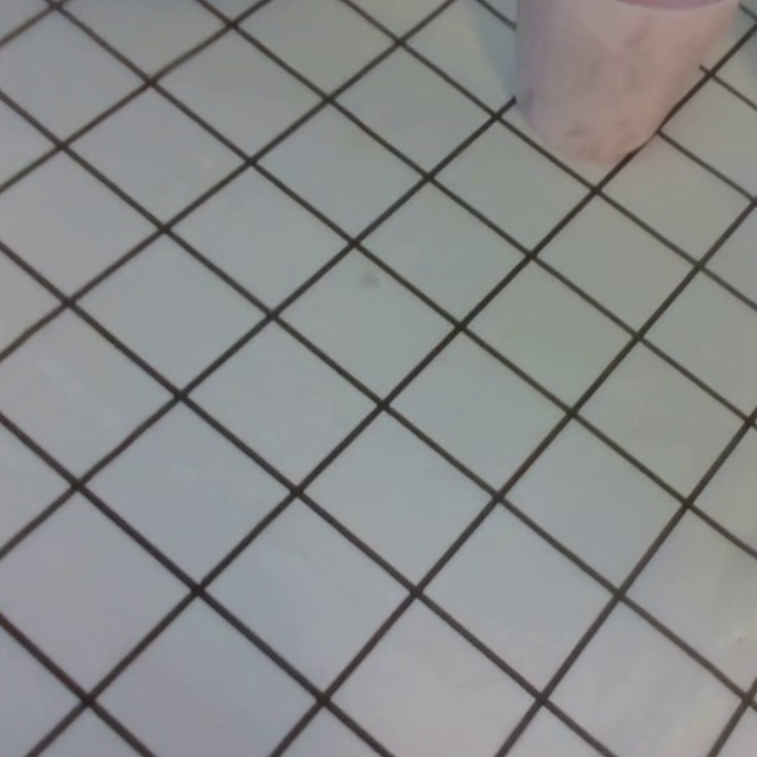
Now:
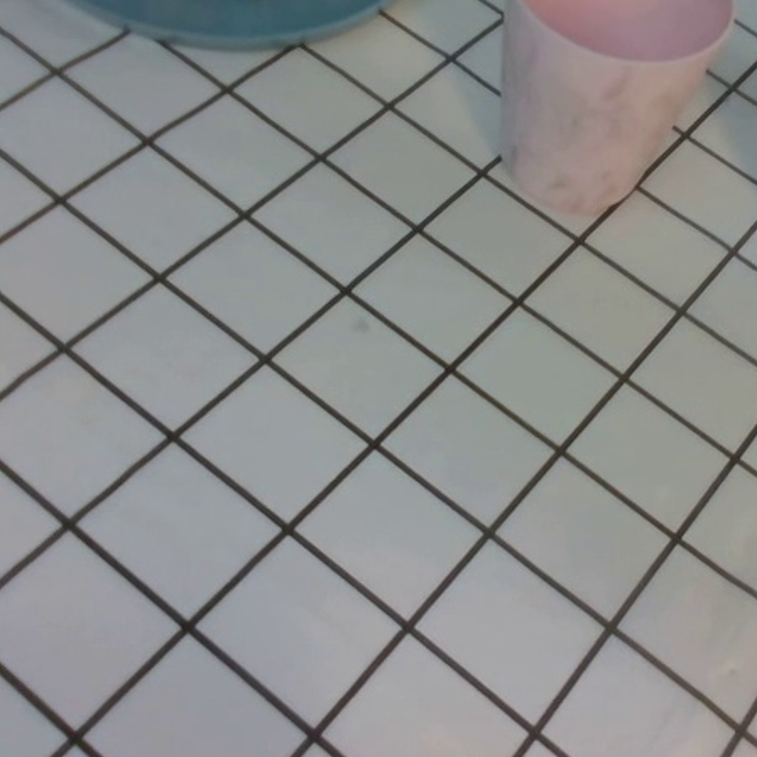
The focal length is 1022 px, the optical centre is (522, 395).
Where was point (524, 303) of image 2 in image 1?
[537, 256]
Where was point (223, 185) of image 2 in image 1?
[229, 129]
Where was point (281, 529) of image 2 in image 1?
[290, 492]
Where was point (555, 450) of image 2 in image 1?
[566, 412]
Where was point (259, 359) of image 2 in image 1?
[266, 315]
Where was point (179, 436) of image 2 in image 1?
[187, 395]
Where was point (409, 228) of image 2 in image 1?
[420, 176]
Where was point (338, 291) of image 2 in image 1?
[347, 243]
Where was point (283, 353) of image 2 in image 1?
[290, 309]
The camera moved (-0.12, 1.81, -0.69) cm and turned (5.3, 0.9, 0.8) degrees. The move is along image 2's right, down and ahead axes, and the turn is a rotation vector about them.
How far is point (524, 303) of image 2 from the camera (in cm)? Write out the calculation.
In image 1: (537, 256)
Lens distortion: small
With the camera's turn undone = (537, 256) rotated by (-5.3, -0.9, -0.8) degrees = (520, 351)
Disparity in y = 351 − 303 = 48 px
Pixels from centre = 351 − 395 = -44 px
Depth = (focal length × move down − pixels from centre × move ahead) / disparity = (1022 × 1.81 − (-44) × (-0.69)) / 48 = (1849.82 − 30.36) / 48 = 1819.46 / 48 = 37.9 cm
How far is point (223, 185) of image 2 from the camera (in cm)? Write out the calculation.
In image 1: (229, 129)
Lens distortion: small
With the camera's turn undone = (229, 129) rotated by (-5.3, -0.9, -0.8) degrees = (214, 231)
Disparity in y = 231 − 185 = 46 px
Pixels from centre = 231 − 395 = -164 px
Depth = (focal length × move down − pixels from centre × move ahead) / disparity = (1022 × 1.81 − (-164) × (-0.69)) / 46 = (1849.82 − 113.16) / 46 = 1736.66 / 46 = 37.8 cm
